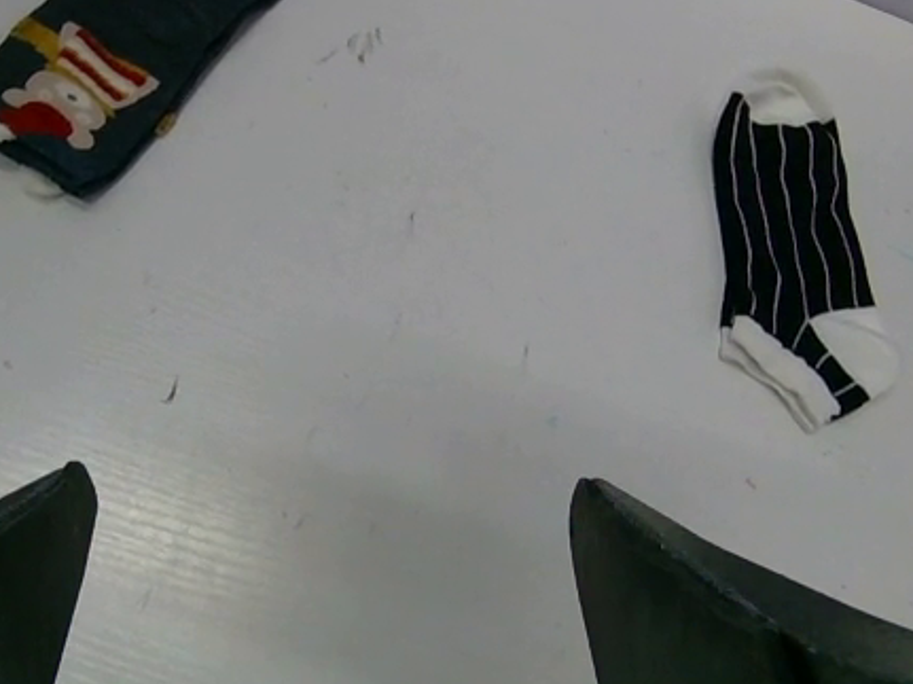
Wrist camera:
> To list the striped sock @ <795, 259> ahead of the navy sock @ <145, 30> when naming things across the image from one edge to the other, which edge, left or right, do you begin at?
right
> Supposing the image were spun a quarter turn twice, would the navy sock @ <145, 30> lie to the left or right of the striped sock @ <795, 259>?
right
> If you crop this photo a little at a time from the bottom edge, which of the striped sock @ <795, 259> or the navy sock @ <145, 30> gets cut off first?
the striped sock
